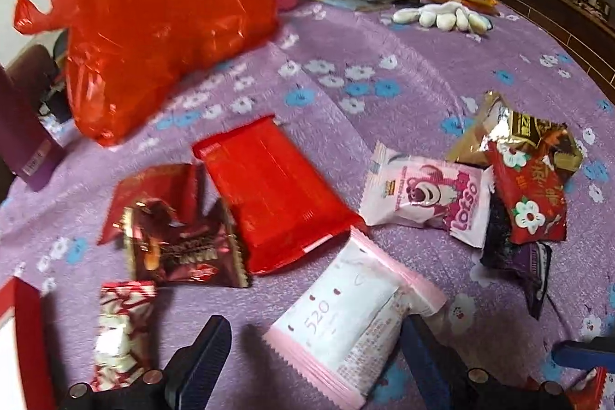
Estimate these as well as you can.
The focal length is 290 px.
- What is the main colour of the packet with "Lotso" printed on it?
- The packet is mainly pink.
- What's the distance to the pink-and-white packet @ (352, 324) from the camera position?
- About 4.6 in.
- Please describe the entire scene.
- An assortment of individually wrapped sweets and snacks is spread across a purple tablecloth with a floral pattern. A red-orange plastic bag stands towards the back, and a white glove lies near the far edge of the table. The dark tips of a gripper are visible at the bottom of the view.
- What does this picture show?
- The picture shows several wrapped snacks and a plastic bag on a flowered tablecloth, with parts of a gripper in the foreground.
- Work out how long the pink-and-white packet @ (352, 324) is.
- About 2.7 in.
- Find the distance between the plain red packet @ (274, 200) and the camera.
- About 5.7 in.
